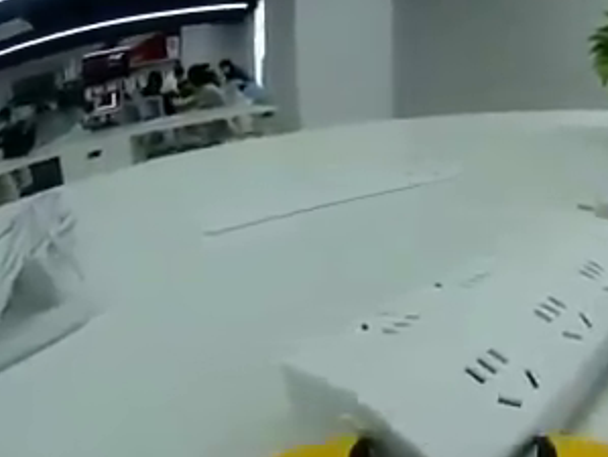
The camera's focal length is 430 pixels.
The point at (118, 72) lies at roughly 179.0 inches from the camera.
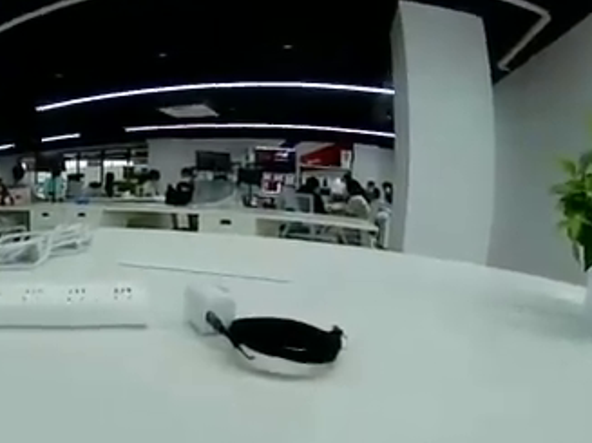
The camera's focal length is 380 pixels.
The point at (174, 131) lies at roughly 217.3 inches from the camera.
